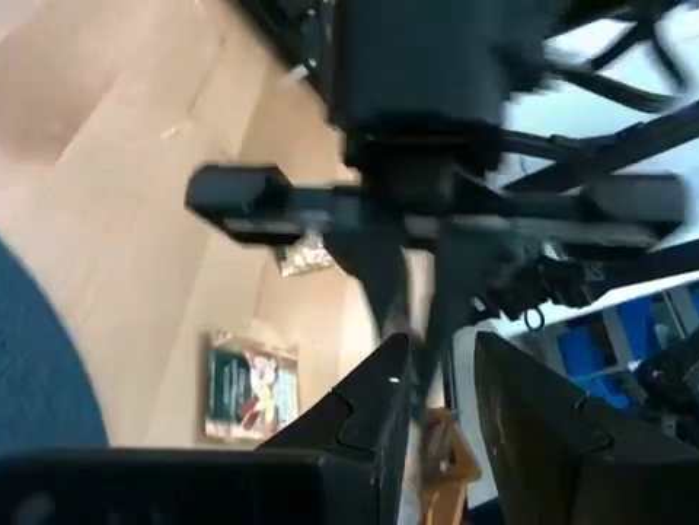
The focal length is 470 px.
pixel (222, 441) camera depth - 10.5 in
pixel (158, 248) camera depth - 11.0 in
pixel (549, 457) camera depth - 2.4 in
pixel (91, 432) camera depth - 8.4 in
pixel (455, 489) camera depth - 14.6 in
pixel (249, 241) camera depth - 9.1 in
